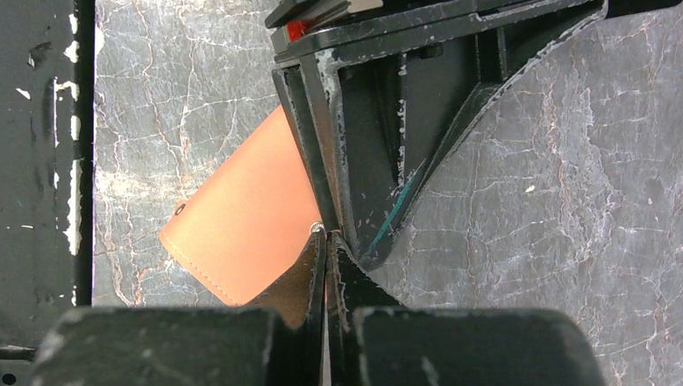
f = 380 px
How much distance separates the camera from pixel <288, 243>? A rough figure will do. 17 cm.
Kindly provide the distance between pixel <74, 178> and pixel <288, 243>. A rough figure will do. 11 cm.
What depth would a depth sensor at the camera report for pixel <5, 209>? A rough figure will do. 17 cm.
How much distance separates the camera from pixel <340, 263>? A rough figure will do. 11 cm.
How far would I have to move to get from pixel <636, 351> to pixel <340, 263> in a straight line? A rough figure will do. 24 cm.
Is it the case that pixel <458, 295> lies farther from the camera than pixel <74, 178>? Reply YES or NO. YES.
